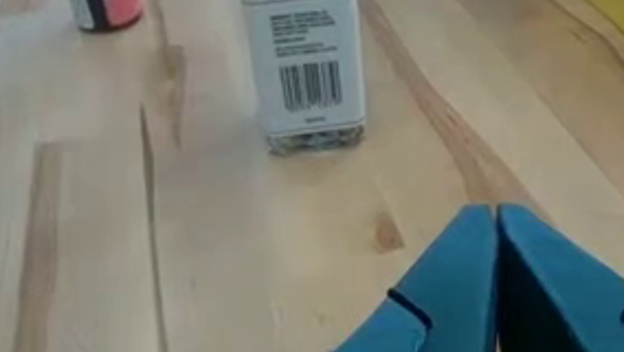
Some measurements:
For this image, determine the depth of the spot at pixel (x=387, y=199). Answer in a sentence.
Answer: Measured from the camera, the spot at pixel (x=387, y=199) is 11.1 in away.
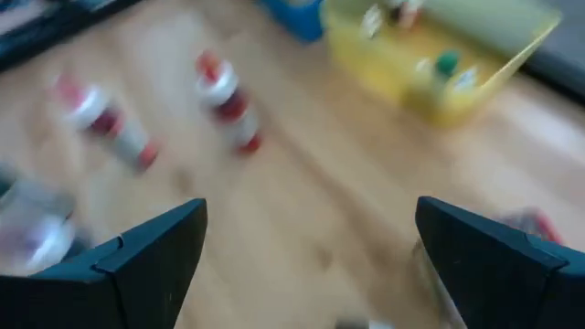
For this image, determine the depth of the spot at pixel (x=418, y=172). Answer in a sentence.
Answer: Measured from the camera, the spot at pixel (x=418, y=172) is 10.8 in away.
